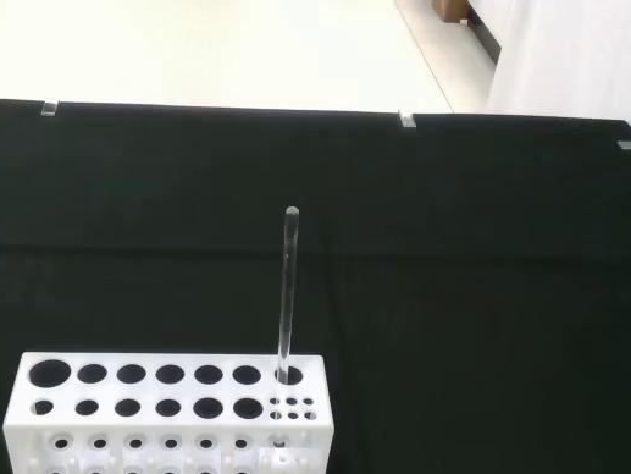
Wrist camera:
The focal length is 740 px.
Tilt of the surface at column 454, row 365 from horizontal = 0°
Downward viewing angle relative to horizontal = 36°
